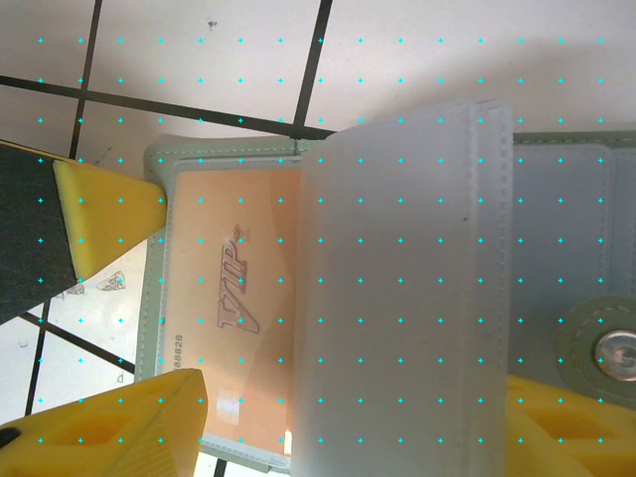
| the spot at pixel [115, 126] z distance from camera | 154 mm |
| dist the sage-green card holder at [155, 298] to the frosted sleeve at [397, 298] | 103 mm |
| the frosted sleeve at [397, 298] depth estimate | 71 mm |
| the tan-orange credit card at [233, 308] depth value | 125 mm |
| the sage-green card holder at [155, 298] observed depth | 143 mm |
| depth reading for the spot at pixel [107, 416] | 70 mm |
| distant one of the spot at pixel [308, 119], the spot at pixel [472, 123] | the spot at pixel [308, 119] |
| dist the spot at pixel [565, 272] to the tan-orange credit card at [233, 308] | 92 mm |
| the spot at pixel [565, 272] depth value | 94 mm |
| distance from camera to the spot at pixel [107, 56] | 155 mm |
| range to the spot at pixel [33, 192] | 102 mm |
